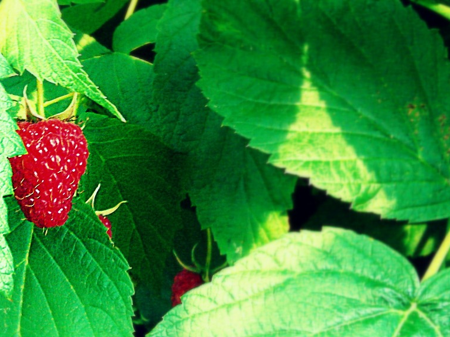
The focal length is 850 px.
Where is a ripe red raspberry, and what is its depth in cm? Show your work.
Pixel: (48, 170)
Opposite edges: (41, 226), (55, 120)
Apparent size = sqrt((55 - 41)^2 + (226 - 120)^2) = 107 px
True size ≈ 2.0 cm
Distance from the camera = focal length * true size / apparent size = 850 * 2.0 / 107 = 15.9 cm
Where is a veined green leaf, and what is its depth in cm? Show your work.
Pixel: (144, 199)
Opposite edges: (116, 120), (164, 312)
Apparent size = sqrt((164 - 116)^2 + (312 - 120)^2) = 198 px
True size ≈ 4.2 cm
Distance from the camera = focal length * true size / apparent size = 850 * 4.2 / 198 = 18.0 cm
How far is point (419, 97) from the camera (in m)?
0.20
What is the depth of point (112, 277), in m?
0.16
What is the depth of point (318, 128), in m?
0.20
